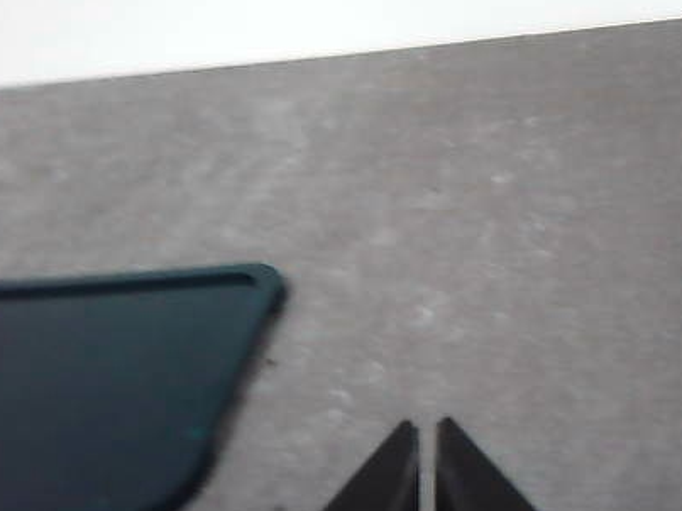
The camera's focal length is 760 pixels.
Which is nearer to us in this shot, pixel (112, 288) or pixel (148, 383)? Pixel (148, 383).
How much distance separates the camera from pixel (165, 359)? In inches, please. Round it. Approx. 14 inches.
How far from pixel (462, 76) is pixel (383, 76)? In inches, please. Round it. Approx. 3 inches.
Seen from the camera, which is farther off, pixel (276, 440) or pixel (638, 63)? Pixel (638, 63).
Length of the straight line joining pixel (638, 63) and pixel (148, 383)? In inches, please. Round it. Approx. 17 inches.
